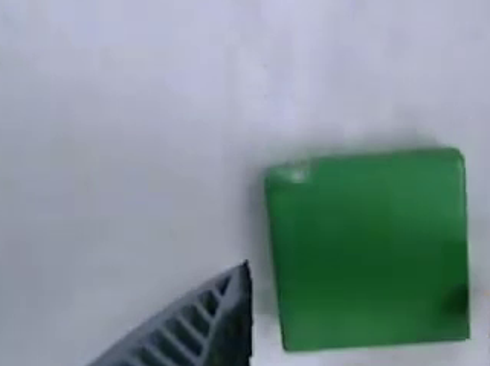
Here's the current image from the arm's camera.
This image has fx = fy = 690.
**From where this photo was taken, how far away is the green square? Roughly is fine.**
5 inches

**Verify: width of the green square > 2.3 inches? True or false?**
false

